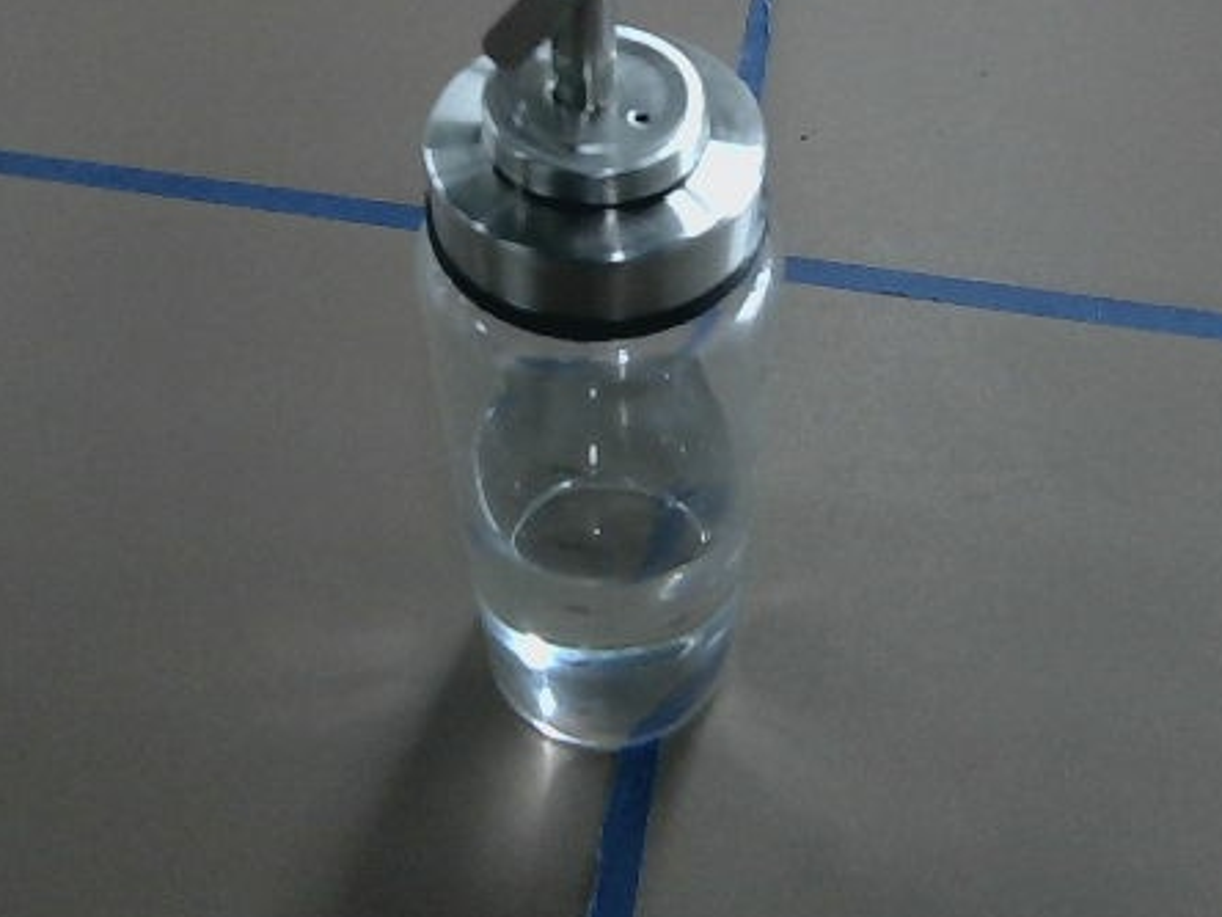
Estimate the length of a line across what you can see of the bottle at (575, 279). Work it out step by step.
Actual size ~ 5.7 cm
Endpoints: (416, 269), (773, 292)
Size in the image = sqrt((773 - 416)**2 + (292 - 269)**2) = 358 px
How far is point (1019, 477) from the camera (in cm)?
34.4
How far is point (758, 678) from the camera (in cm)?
30.7
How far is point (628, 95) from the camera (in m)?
0.18
